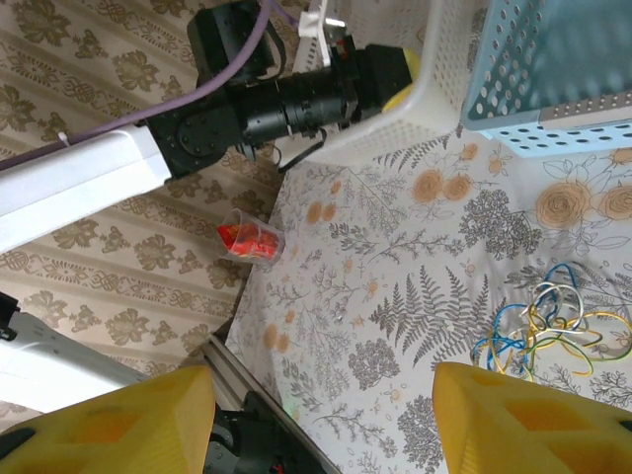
Question: What two moves in the plane at right angles to the fingers would put the TCP in line with the blue basket seen at (549, 93) in cm?
Answer: 20.9 right and 4.4 up

Question: I'm teleoperating. How do I nudge the gripper in its own frame to get to the white basket seen at (433, 29) in cm?
Answer: 10.3 right, 9.5 up and 31.7 forward

Question: Tool tip moves 12 cm along its heading. Still short of the blue basket seen at (549, 93) afterwards? Reply YES or NO.
Answer: YES

